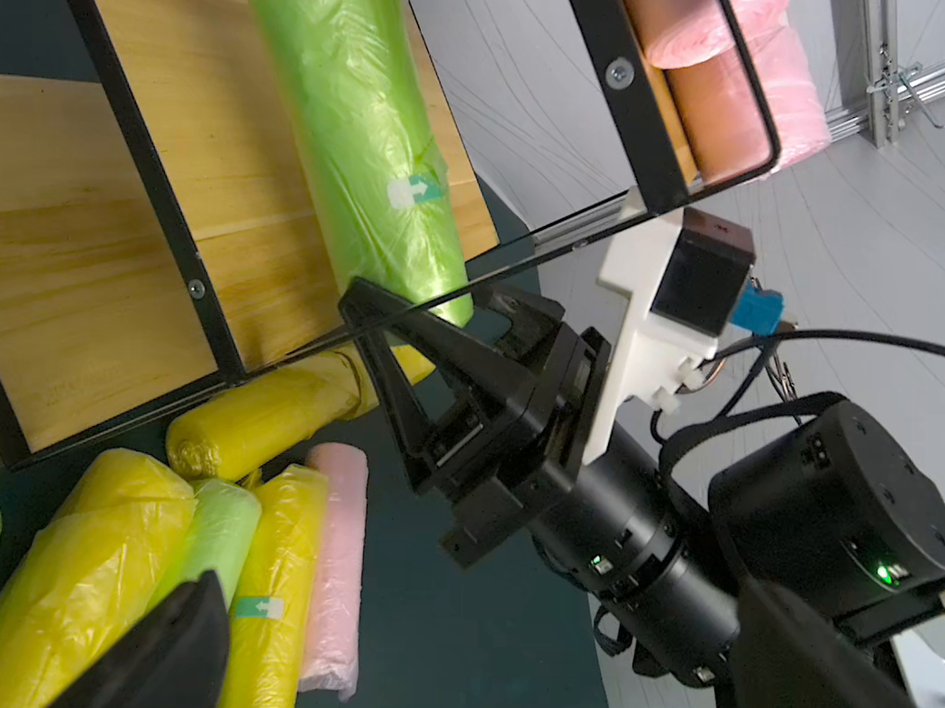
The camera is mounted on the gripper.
Swinging the camera to the left, is the lime green roll at 327,4 lost from view later or earlier than the middle of the current shot?
=> later
Which way should the camera turn, left or right, for the lime green roll at 327,4 to leave the frame before whatever is at the centre of the current view does?
=> right
In standard image coordinates, where y grows downward, which of the lime green roll at 327,4 or the yellow roll at 273,596 has the larger y value?
=> the yellow roll
If you swept your eyes down from the top edge of the picture, which of the lime green roll at 327,4 or the yellow roll at 273,596 would you come to first?
=> the lime green roll
Which border of the image, left or right, is nearer to the yellow roll at 273,596?
=> left
Switching sharp focus from the outer pink roll at 340,461 to the lime green roll at 327,4, should the focus distance move farther or nearer?
=> nearer
